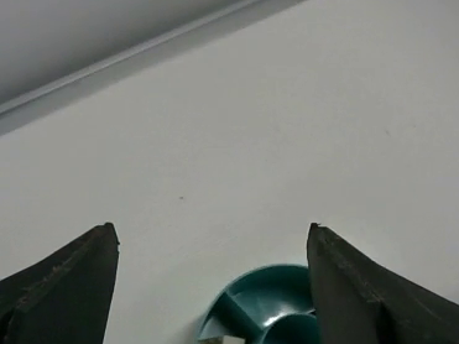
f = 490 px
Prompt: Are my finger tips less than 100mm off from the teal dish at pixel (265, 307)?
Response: No

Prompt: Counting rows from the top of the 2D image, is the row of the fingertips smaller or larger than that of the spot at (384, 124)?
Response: Larger

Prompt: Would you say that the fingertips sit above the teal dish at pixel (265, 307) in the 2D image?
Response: Yes

